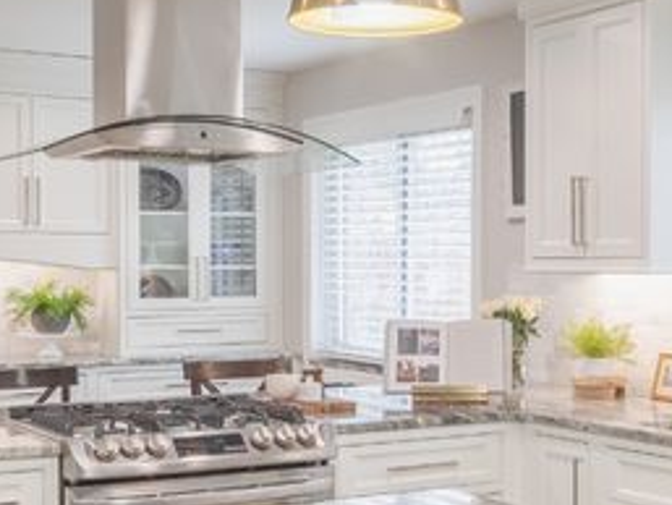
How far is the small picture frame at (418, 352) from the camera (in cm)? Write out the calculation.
Endpoints: (412, 321), (412, 391)
Real size ≈ 25.7 cm
Size in the image = 391 - 321 = 70 px
Focal length ≈ 1360 px
Depth = focal length * real size / size in the image = 1360 * 25.7 / 70 = 499.3 cm
